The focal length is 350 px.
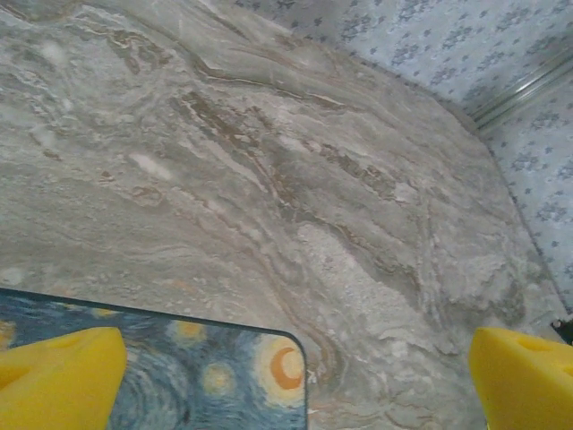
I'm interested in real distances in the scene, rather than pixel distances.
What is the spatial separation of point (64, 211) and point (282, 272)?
6.39 inches

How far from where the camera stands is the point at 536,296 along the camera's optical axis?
1.808 ft

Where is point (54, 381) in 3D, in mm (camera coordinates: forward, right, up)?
(68, -46, -32)

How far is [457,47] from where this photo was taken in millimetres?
593

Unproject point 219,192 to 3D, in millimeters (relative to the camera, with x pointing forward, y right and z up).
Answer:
(293, -59, 19)

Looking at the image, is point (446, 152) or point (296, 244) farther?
point (446, 152)

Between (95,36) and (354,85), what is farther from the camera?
(354,85)

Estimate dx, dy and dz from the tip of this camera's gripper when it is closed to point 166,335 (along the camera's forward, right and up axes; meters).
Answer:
(0.057, -0.055, -0.016)

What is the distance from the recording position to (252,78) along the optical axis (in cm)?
38.1

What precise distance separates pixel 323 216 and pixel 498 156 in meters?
0.602

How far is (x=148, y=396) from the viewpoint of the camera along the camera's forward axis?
0.137m

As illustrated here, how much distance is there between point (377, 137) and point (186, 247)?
1.065 feet

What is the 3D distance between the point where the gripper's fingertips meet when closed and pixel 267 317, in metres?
0.180

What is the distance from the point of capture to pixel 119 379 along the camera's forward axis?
0.304 feet

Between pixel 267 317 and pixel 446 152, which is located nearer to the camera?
pixel 267 317

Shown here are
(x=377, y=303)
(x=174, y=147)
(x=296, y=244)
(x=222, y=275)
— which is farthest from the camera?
(x=377, y=303)

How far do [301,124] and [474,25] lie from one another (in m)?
0.380

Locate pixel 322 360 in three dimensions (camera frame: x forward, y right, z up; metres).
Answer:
(0.279, 0.025, -0.115)

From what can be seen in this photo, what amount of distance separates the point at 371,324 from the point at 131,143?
10.10 inches

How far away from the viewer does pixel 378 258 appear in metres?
0.372

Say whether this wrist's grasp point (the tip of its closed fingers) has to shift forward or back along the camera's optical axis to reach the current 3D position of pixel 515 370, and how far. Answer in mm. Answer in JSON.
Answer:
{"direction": "back", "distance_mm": 18}

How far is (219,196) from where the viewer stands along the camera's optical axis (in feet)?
0.952

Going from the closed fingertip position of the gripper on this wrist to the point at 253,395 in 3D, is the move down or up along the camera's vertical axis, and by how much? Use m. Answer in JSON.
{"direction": "down", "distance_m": 0.047}

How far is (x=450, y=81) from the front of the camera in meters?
0.670

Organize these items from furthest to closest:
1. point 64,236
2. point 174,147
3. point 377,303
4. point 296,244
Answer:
point 377,303
point 296,244
point 174,147
point 64,236

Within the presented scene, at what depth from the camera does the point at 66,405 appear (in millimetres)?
72

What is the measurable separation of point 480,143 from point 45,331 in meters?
0.770
